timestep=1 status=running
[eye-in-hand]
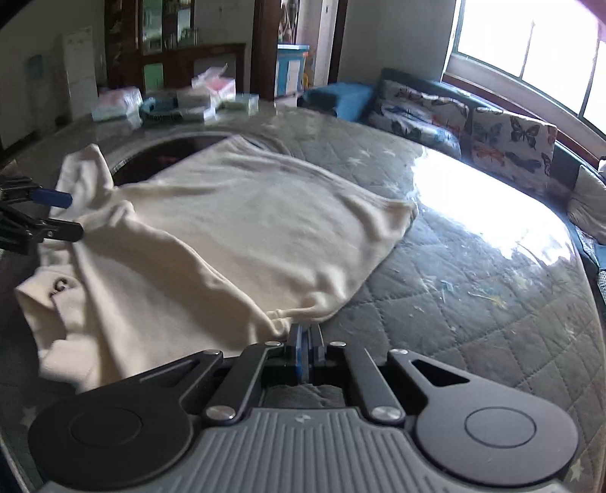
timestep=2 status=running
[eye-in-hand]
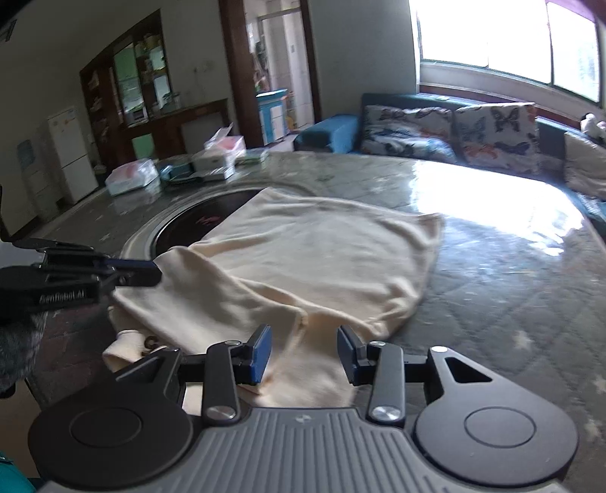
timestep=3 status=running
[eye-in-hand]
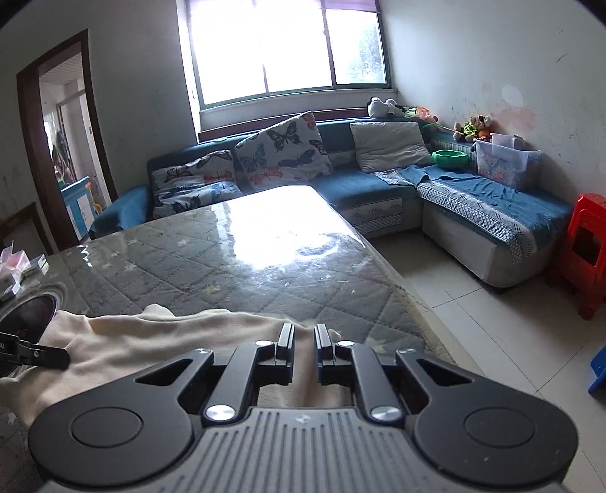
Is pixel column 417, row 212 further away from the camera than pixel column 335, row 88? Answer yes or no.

No

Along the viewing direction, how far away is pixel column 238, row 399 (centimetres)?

Approx. 6.2 centimetres

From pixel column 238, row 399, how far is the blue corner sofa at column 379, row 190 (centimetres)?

Approx. 162.5 centimetres

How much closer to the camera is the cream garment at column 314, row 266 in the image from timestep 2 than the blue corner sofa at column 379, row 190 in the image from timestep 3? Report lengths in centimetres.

126.5 centimetres

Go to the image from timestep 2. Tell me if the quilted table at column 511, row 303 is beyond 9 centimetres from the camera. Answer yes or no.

Yes

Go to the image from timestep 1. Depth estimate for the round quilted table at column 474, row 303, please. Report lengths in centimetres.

Approx. 21.9 centimetres

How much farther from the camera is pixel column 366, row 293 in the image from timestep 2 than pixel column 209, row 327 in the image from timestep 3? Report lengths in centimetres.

3.5 centimetres

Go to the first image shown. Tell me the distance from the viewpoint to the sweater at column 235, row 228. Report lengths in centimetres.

Approx. 25.3 centimetres

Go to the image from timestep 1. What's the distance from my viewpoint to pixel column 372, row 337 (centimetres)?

Approx. 19.0 centimetres

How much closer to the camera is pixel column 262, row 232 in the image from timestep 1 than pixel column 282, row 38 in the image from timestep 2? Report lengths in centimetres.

302.4 centimetres

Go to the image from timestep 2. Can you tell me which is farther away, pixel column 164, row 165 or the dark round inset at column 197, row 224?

Pixel column 164, row 165

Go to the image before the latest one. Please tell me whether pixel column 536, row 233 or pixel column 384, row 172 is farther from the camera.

Pixel column 384, row 172

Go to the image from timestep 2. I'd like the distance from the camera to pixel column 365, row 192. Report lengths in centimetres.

Approx. 43.5 centimetres

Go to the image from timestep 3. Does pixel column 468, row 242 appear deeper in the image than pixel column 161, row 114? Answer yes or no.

No

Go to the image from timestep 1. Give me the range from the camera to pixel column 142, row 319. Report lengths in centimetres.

Approx. 17.4 centimetres

